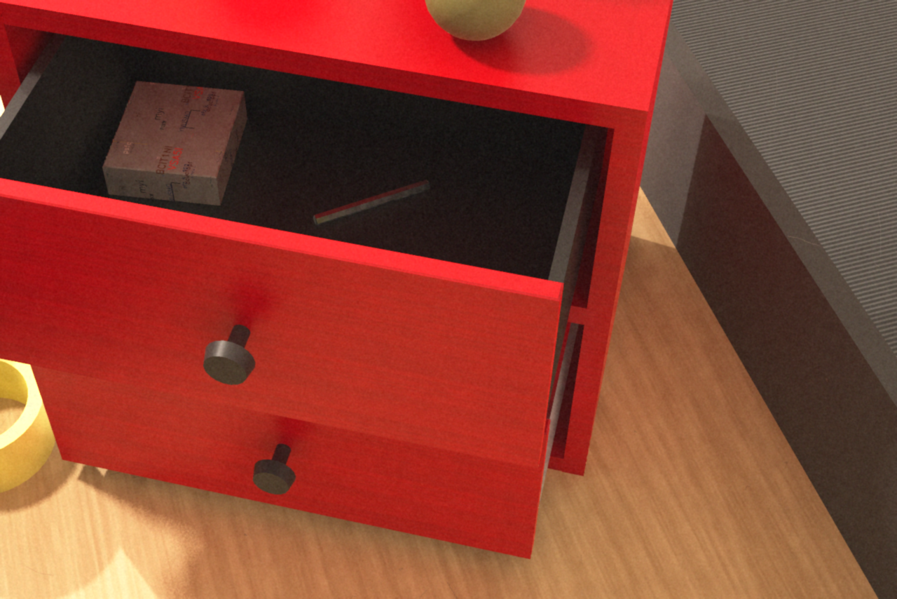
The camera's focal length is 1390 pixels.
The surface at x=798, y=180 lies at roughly 2458 millimeters from the camera.
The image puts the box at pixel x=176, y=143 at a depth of 909 millimeters.
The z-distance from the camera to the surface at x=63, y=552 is 953 millimeters.
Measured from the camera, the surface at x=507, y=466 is 860 millimeters away.
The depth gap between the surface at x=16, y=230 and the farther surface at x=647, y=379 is 331 millimeters.
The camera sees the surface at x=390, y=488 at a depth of 910 millimeters.
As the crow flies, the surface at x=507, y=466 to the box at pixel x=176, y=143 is 301 millimeters.
